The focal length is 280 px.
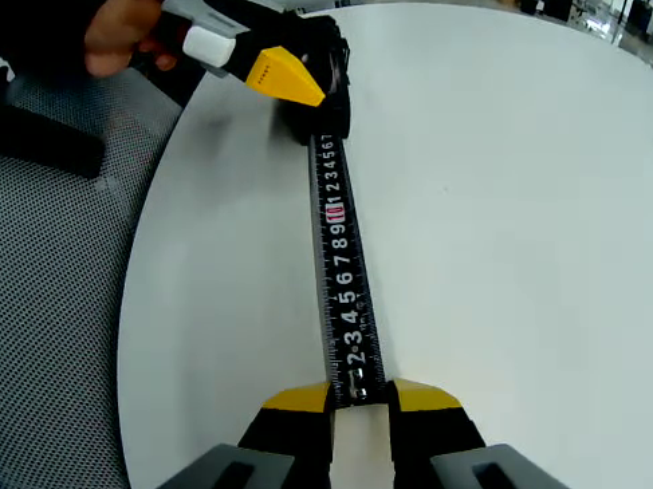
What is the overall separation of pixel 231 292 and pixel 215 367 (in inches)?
1.79

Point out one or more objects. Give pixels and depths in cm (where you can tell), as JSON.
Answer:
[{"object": "mesh chair seat", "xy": [23, 323]}, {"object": "case", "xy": [319, 66], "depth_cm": 16.2}, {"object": "blade", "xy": [341, 261], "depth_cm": 14.3}]

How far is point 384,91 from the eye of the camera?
229 millimetres

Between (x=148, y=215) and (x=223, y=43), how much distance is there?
15.1 centimetres

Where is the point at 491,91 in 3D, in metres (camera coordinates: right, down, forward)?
(0.156, -0.151, 0.214)

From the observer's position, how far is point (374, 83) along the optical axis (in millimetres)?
238

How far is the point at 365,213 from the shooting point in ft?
0.557

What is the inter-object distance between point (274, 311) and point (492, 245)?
0.427 feet

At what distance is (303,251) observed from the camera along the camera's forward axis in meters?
0.165

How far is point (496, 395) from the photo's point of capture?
0.108 metres

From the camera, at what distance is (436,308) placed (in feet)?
0.445

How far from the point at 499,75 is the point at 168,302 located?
372 mm

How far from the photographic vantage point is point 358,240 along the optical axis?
0.148 m

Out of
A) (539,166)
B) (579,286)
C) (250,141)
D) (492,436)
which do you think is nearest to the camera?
(492,436)

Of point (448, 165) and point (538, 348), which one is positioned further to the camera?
point (448, 165)

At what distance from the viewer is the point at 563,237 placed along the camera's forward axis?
137 mm

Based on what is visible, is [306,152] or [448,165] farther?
[306,152]

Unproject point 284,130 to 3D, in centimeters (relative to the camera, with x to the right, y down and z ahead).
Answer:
(-3.6, -9.5, 22.2)
